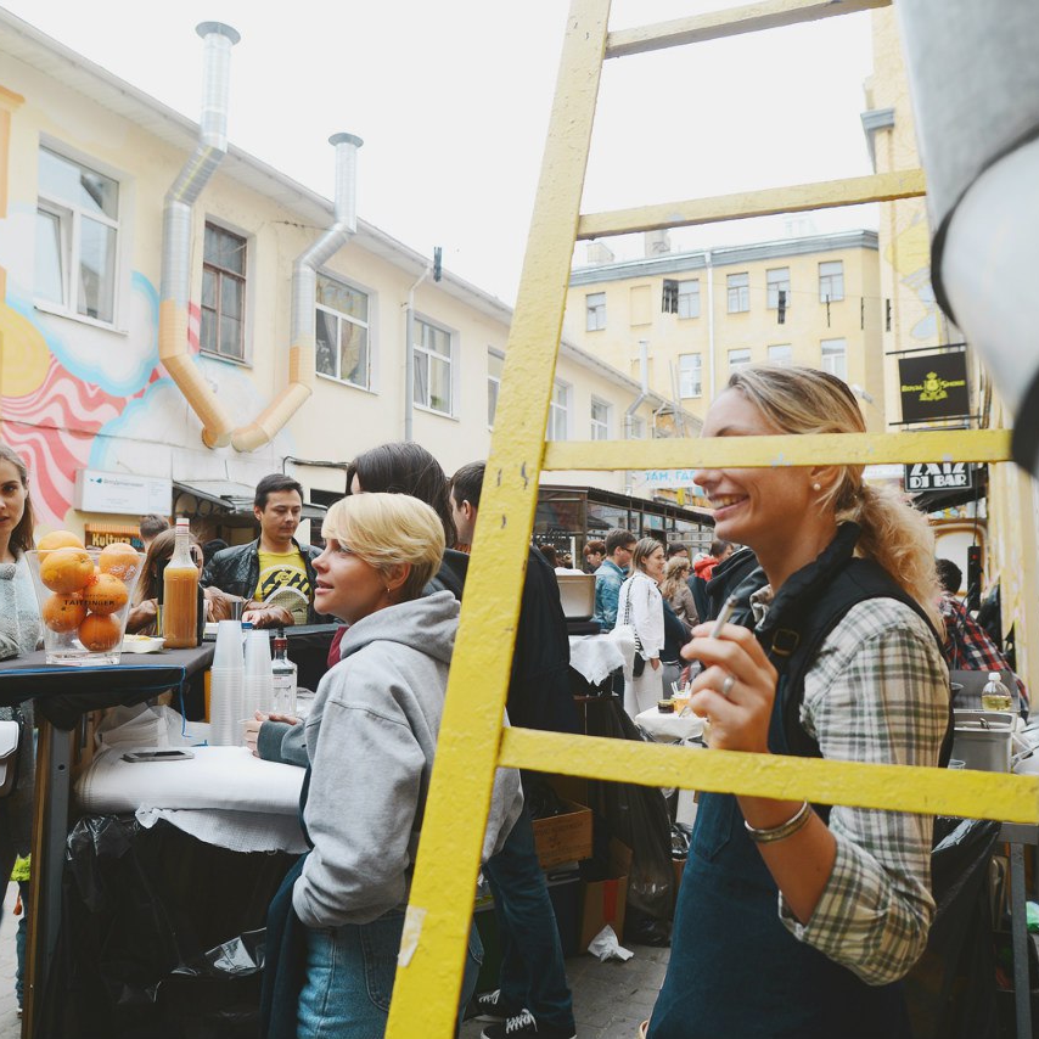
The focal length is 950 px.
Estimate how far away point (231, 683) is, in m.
3.01
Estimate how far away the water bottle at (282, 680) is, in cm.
327.1
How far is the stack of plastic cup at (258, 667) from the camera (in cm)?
307.6
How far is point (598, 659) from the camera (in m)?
5.22
